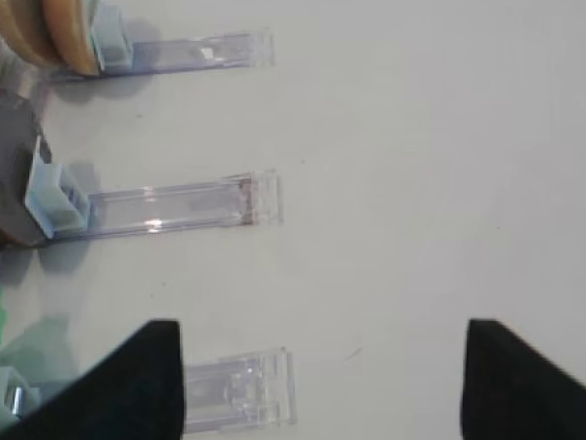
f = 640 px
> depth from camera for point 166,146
17.4 inches
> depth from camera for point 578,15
19.4 inches
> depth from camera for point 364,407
12.6 inches
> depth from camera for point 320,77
18.6 inches
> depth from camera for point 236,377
13.3 inches
